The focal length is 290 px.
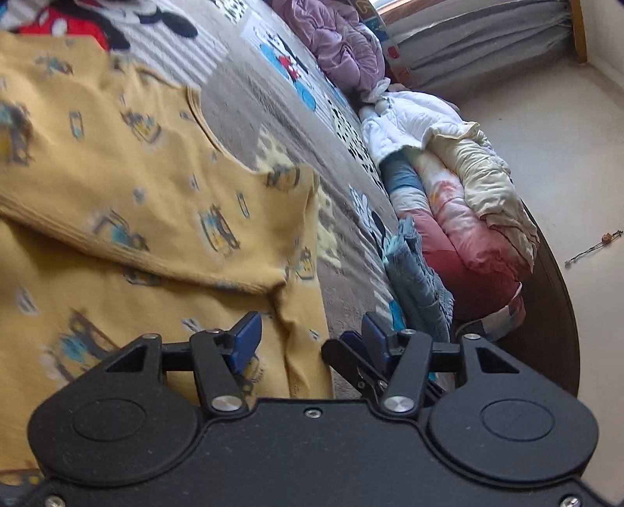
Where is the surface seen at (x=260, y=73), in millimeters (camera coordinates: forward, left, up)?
(385, 82, 276)

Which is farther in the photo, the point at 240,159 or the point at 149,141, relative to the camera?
the point at 240,159

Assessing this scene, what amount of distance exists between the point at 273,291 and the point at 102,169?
5.18 inches

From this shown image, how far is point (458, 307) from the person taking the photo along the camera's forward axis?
73.8 centimetres

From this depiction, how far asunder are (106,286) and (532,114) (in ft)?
6.84

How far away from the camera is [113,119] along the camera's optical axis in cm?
12.6

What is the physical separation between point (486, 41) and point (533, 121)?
0.59m

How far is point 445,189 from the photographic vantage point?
800 millimetres

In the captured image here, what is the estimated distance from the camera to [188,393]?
109 millimetres

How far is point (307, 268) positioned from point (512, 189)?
0.78m

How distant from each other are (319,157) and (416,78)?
1.57 m

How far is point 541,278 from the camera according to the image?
0.95 meters

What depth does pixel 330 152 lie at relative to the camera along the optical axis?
0.51m

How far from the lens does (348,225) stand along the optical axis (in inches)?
16.86

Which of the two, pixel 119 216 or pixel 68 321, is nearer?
pixel 68 321

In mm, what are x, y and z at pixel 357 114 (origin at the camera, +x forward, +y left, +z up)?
(1248, -208, 640)

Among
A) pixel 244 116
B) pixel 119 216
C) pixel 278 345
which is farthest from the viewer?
pixel 244 116

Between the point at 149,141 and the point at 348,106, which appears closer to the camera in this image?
the point at 149,141

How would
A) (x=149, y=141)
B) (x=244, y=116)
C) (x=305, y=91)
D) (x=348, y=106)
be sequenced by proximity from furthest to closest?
(x=348, y=106)
(x=305, y=91)
(x=244, y=116)
(x=149, y=141)

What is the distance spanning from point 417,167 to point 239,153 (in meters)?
0.79

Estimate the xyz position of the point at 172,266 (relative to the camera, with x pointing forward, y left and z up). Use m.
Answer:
(0.133, 0.070, -0.008)

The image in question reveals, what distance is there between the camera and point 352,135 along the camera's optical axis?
0.80 m

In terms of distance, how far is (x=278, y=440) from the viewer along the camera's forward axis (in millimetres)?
51
